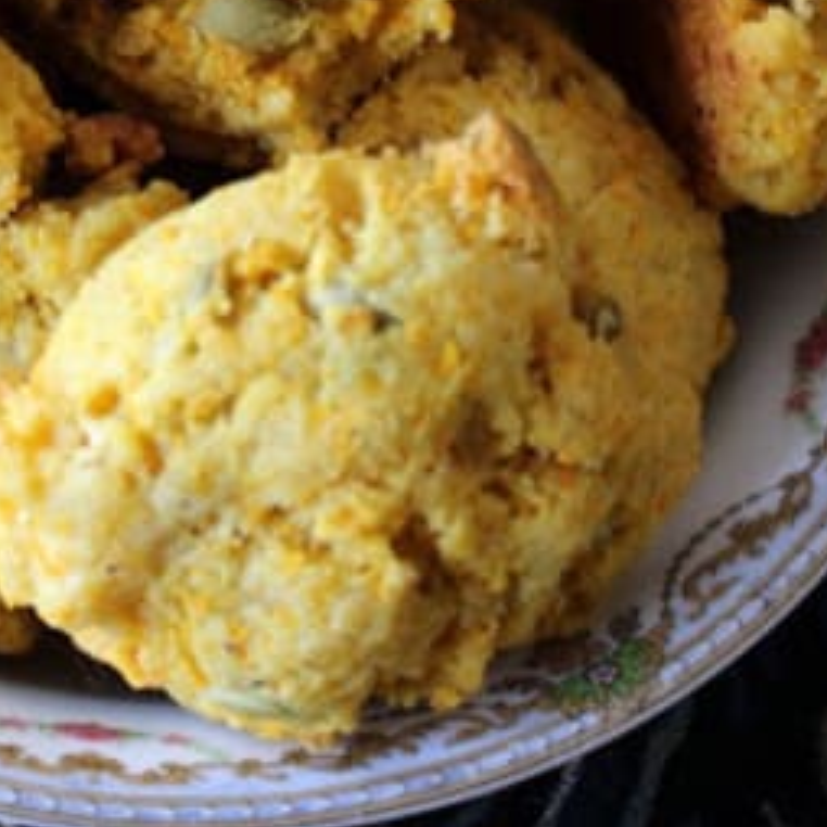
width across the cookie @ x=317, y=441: 6 centimetres
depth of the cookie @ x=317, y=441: 33 centimetres
